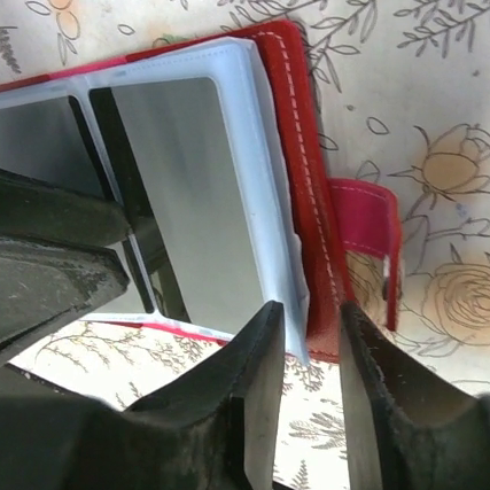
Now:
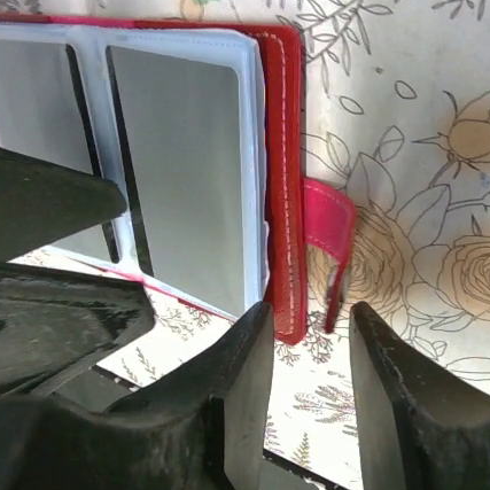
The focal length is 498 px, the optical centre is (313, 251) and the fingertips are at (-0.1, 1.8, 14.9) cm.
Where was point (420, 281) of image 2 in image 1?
[405, 309]
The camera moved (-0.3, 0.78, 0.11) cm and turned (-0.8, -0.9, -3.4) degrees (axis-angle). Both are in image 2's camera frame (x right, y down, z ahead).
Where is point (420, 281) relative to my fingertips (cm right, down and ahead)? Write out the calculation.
In image 1: (405, 309)
Lens distortion: small
Corrected for the turn = (405, 309) rotated by (0.8, 0.9, 3.4) degrees = (410, 308)
Shift in y = 308 - 281 = 27 px
Pixels from centre = 308 - 251 = 57 px
Depth = (focal length · move down - pixels from centre · move ahead) / shift = (498 · 0.78 - 57 · 0.11) / 27 = (388.44 - 6.27) / 27 = 382.17 / 27 = 14.2 cm
Right of the camera = (x - centre x) · depth / focal length = (420 - 313) · 14.2 / 498 = 3.1 cm
Down from the camera = (y - centre y) · depth / focal length = (281 - 251) · 14.2 / 498 = 0.9 cm
Offset = (right, down, depth) - fingertips = (3.1, 0.9, 14.2) - (-0.1, 1.8, 14.9) = (3.2, -0.9, -0.7) cm
Between the fingers? maybe
